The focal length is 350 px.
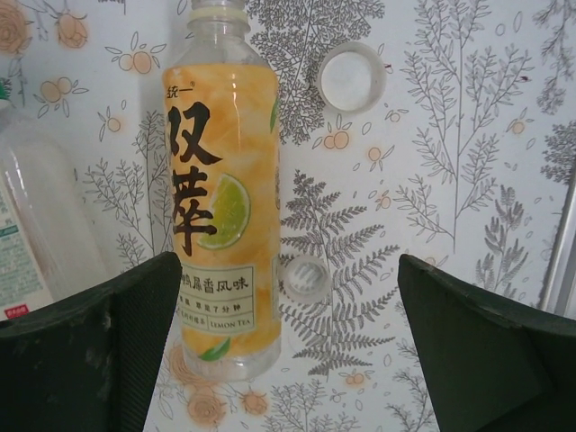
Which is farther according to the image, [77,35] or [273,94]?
[77,35]

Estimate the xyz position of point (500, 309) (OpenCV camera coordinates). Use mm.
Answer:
(51, 22, 83)

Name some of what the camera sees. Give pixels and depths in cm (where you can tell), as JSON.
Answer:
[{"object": "amber bottle", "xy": [224, 207], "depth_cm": 17.7}, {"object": "clear bottle", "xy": [36, 226]}]

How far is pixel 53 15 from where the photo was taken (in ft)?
0.685

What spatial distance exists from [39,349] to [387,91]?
0.221 m

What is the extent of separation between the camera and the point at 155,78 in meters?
0.219

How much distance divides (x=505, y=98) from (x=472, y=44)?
4.1 cm

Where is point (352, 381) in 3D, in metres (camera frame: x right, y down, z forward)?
(0.053, 0.129, 0.275)

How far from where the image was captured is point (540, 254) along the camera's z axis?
25.4 centimetres

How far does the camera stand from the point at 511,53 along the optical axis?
0.221 meters

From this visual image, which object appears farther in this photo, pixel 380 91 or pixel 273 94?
pixel 380 91

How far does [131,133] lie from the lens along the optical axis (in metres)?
0.226

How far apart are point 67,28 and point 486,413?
0.272 meters

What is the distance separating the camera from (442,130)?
0.757ft

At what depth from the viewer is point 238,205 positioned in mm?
178

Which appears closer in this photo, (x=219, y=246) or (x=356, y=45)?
(x=219, y=246)

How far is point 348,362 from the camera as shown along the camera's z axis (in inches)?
10.65

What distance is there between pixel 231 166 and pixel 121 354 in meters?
0.101
